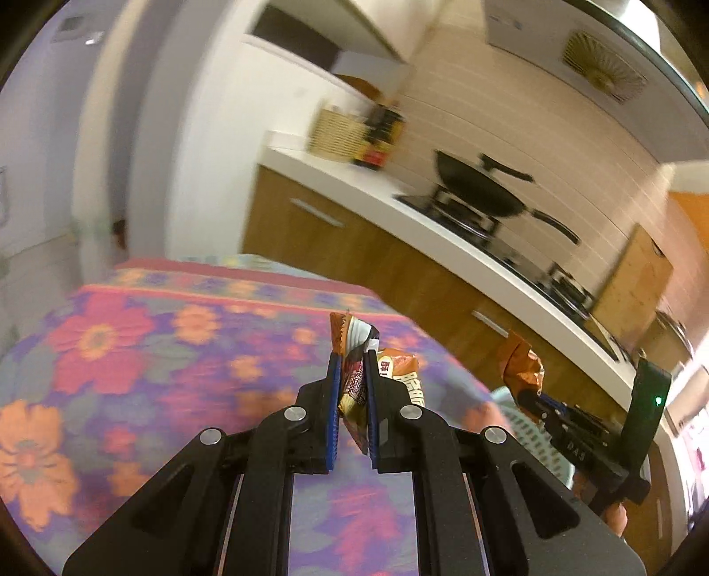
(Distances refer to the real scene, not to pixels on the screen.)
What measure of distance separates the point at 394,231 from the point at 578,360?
0.484m

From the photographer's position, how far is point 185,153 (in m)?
0.416

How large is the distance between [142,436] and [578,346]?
67.3 centimetres

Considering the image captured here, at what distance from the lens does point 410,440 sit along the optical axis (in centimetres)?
7.0

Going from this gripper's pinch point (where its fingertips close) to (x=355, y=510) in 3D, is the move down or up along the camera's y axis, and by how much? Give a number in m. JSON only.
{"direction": "down", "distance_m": 0.136}

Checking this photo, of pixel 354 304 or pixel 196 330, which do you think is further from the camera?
pixel 354 304

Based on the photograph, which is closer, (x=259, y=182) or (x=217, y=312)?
(x=217, y=312)

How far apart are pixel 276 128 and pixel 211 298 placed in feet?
1.724

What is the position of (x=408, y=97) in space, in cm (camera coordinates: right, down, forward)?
(22.2, -80.4, 89.2)

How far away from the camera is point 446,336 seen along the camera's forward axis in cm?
56.3

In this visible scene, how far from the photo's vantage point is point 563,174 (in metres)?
0.728

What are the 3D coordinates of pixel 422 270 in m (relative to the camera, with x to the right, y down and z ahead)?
(0.138, -0.046, 0.538)

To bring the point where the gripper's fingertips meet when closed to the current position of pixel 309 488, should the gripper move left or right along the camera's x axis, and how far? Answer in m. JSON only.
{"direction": "left", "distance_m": 0.035}

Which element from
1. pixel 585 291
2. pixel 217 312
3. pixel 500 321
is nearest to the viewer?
pixel 217 312

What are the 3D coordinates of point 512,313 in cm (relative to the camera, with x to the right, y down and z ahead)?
(30.6, 3.8, 46.5)

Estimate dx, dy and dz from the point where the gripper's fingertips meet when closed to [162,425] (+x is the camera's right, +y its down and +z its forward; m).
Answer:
(-0.151, 0.070, 0.027)

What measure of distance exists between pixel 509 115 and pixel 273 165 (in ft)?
2.879

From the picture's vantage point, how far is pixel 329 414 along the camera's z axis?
79 millimetres

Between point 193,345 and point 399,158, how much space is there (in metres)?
1.039

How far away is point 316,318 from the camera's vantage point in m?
0.333

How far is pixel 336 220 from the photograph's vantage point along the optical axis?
58.8 cm

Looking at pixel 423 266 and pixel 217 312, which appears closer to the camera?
pixel 217 312

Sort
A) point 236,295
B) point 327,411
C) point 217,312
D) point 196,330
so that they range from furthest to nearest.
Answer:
point 236,295 > point 217,312 > point 196,330 > point 327,411

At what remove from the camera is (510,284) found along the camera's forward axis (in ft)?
1.480

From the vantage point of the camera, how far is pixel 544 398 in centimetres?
20.6

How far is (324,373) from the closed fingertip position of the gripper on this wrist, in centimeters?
15.2

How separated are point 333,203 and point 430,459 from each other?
0.574 m
